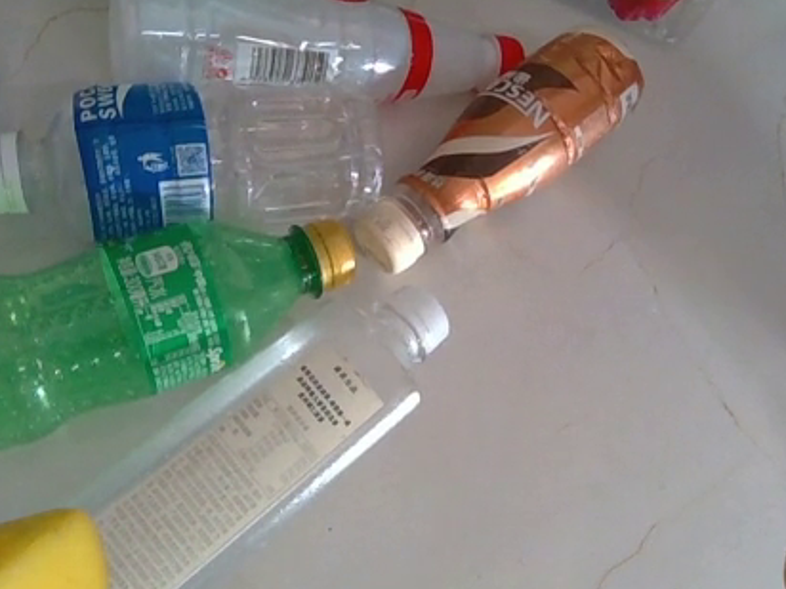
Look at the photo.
Prompt: To measure how far the green bottle at [88, 324] is from the gripper, holding the tape's zero end at the green bottle at [88, 324], which way would the tape run as seen from the camera, left or right?
Response: Right

Prompt: Seen from the camera, does reaching the copper-wrapped bottle at [517, 147] from its right put the hand between the green bottle at [88, 324] and the copper-wrapped bottle at [517, 147]?
Response: No

Prompt: Taking the top-left corner as the origin, which would have the maximum y pixel coordinate, the green bottle at [88, 324] or the copper-wrapped bottle at [517, 147]?
Response: The green bottle

